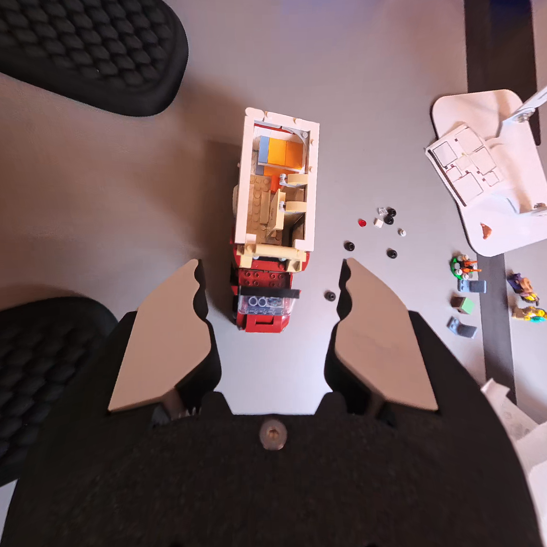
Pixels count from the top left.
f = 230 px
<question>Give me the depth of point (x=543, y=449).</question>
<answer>around 247 mm</answer>
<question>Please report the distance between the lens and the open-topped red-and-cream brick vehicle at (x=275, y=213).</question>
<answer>around 186 mm</answer>
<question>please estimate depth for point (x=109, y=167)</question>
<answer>around 223 mm</answer>
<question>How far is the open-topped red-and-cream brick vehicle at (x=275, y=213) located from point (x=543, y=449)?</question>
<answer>around 380 mm</answer>
